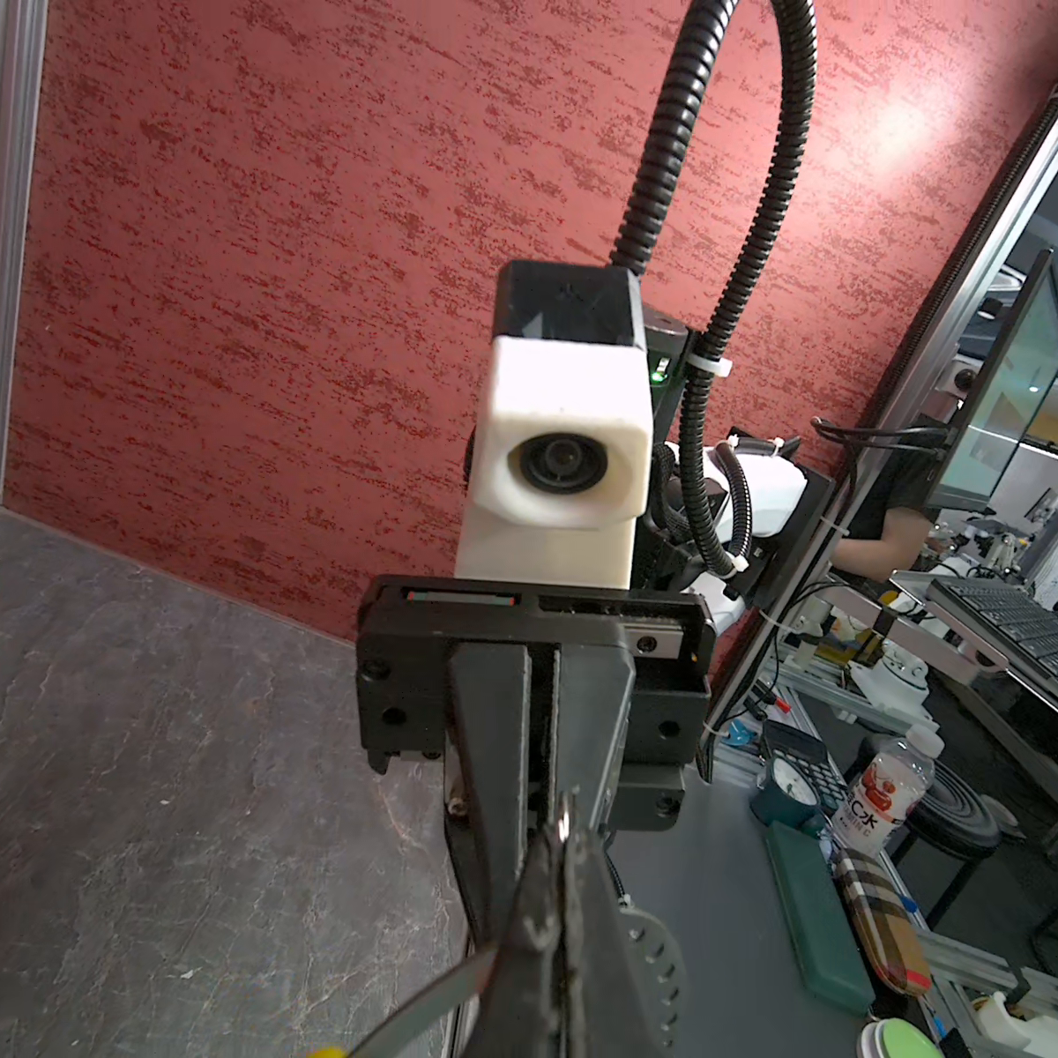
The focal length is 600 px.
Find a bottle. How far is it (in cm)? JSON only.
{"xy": [895, 780], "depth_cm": 75.9}
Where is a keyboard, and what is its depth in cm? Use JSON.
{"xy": [1006, 614], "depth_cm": 61.4}
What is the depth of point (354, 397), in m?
0.735
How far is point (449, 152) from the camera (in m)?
0.648
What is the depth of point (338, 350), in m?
0.717
